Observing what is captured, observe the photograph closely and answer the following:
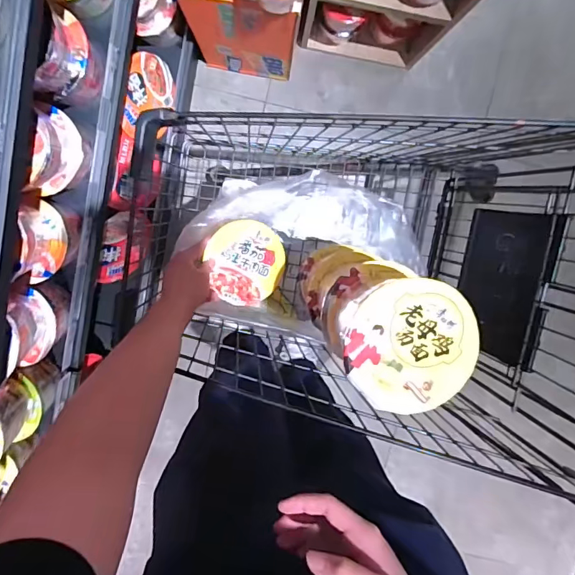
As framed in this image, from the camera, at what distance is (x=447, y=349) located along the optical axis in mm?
432

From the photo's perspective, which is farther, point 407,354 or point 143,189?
point 143,189

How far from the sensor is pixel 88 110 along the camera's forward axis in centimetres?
70.4

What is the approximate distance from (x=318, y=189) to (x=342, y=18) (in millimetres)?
428

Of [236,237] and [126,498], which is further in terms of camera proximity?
[236,237]

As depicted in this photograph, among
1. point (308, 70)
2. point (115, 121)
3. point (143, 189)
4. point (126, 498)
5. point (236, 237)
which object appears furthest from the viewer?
point (308, 70)

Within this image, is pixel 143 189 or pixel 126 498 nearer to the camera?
pixel 126 498

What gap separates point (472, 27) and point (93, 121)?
0.907 metres

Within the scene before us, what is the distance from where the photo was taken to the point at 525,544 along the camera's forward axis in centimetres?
134.7

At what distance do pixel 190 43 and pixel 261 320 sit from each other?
669 millimetres

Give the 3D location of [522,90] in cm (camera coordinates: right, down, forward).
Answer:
(59.8, -50.7, 110.2)

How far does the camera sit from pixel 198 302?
591 mm

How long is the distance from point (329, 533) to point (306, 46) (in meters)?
1.036

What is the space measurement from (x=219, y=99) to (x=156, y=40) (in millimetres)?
214

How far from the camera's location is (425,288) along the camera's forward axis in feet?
1.368

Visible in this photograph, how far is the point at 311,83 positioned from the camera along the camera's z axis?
1082 millimetres

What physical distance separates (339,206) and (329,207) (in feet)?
0.059

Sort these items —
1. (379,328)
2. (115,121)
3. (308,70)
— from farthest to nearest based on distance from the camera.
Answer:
(308,70) > (115,121) > (379,328)

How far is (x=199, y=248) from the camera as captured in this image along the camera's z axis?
61.4 cm

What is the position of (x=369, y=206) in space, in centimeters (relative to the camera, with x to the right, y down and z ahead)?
(14.7, -14.9, 78.2)

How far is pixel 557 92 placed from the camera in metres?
1.102

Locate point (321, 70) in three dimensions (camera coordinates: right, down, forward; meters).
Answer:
(0.084, -0.554, 1.072)

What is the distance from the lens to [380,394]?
42.9 centimetres
